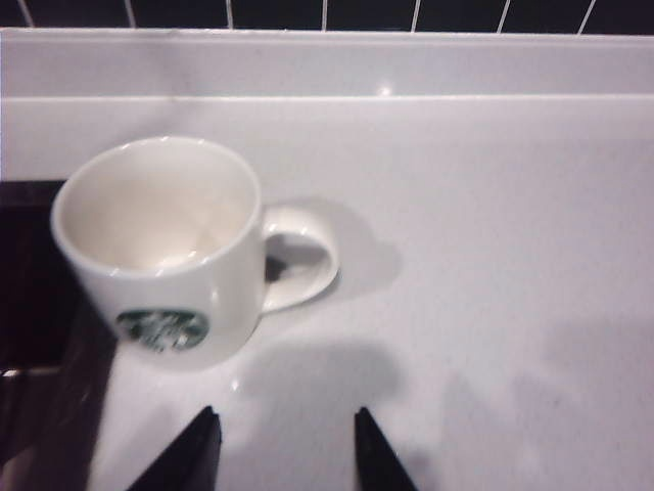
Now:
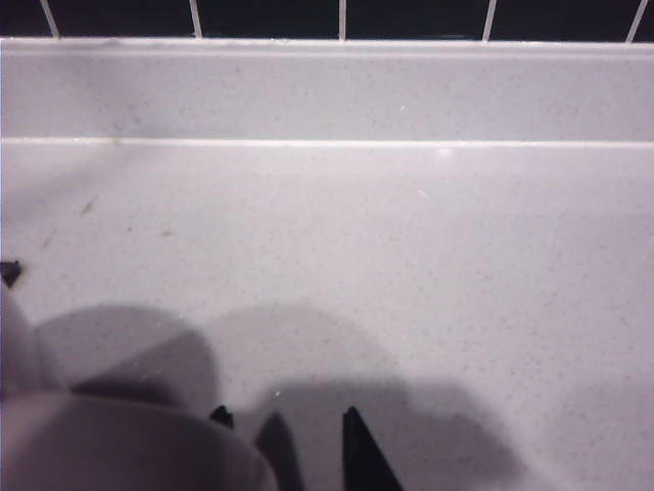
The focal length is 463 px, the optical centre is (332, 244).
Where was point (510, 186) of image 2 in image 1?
[428, 125]
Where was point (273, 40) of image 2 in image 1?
[279, 31]
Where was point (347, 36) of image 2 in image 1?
[327, 28]
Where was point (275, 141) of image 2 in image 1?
[280, 97]
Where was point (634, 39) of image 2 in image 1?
[502, 31]
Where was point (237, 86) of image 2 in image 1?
[257, 61]
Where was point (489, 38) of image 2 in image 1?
[415, 30]
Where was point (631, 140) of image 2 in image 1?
[503, 93]
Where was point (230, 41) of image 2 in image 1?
[252, 31]
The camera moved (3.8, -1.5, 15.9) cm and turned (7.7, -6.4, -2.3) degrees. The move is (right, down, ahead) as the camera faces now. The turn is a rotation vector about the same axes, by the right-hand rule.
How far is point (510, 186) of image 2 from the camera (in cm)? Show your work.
In image 1: (428, 125)
Lens distortion: small
Without the rotation = (428, 125) rotated by (-7.7, 6.4, 2.3) degrees = (484, 192)
Parallax in x = 484 - 510 = -26 px
Pixels from centre = 484 - 332 = 152 px
Depth = (focal length * move right - pixels from centre * move ahead) / parallax = (463 * 3.8 - 152 * 15.9) / (-26) = (1759.4 - 2416.8) / (-26) = -657.4 / (-26) = 25.3 cm
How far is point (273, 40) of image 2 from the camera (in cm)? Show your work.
In image 1: (279, 31)
Lens distortion: small
Without the rotation = (279, 31) rotated by (-7.7, 6.4, 2.3) degrees = (339, 103)
Parallax in x = 339 - 273 = 66 px
Pixels from centre = 339 - 332 = 7 px
Depth = (focal length * move right - pixels from centre * move ahead) / parallax = (463 * 3.8 - 7 * 15.9) / 66 = (1759.4 - 111.3) / 66 = 1648.1 / 66 = 25.0 cm
